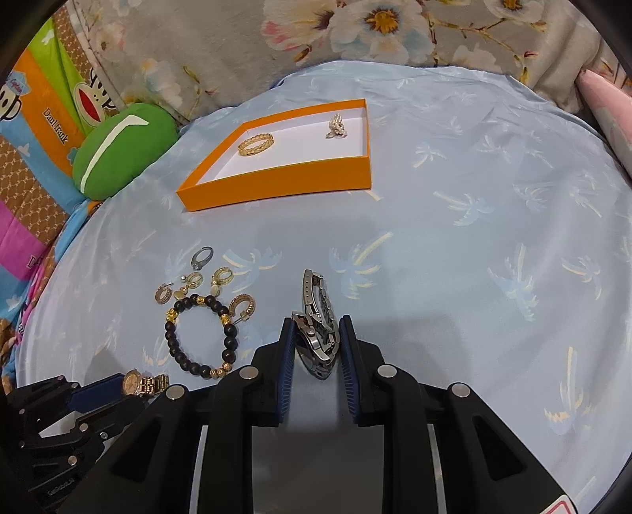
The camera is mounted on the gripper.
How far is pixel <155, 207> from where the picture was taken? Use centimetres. Roughly 29.7 centimetres from the viewpoint.
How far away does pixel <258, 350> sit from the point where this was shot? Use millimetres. 93 millimetres, roughly.
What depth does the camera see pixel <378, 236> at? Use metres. 0.163 metres.
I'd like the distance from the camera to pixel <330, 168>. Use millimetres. About 188 millimetres.
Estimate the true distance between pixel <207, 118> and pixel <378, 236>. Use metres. approx 0.581 metres
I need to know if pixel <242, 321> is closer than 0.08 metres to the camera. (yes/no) No
